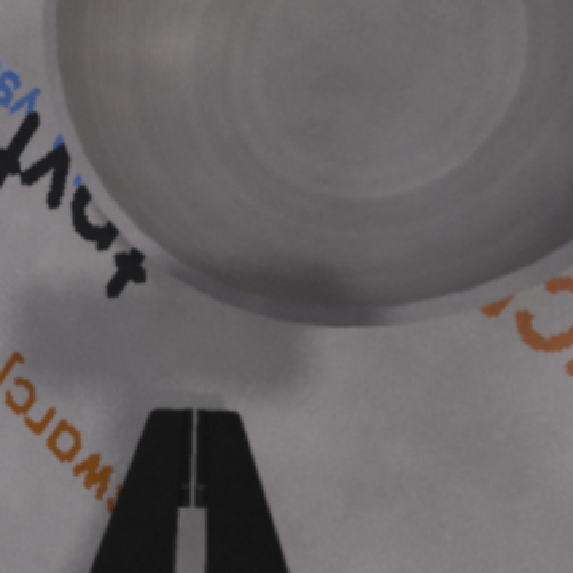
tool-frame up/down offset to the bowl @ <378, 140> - 0.045 metres up
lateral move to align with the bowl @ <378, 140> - 0.039 metres to the right
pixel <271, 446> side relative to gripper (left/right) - Right
